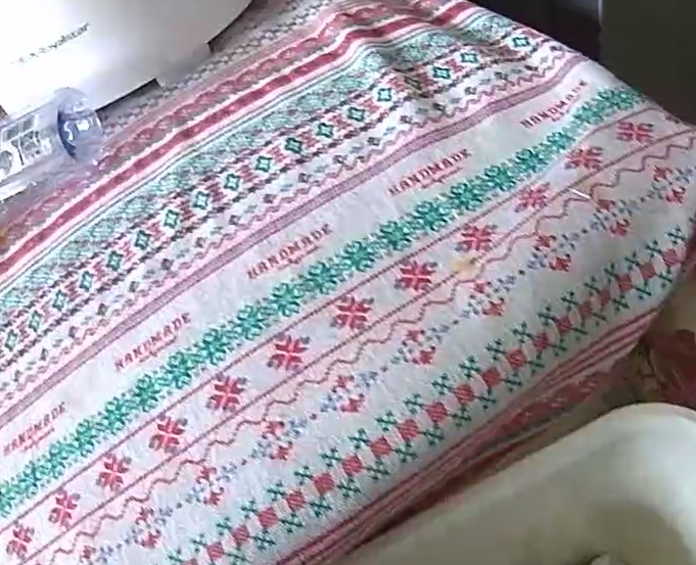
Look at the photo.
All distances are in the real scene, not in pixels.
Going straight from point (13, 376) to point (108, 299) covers 2.5 inches.
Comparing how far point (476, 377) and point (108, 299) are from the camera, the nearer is point (476, 377).
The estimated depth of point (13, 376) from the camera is 11.4 inches.
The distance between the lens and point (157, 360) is 10.2 inches.
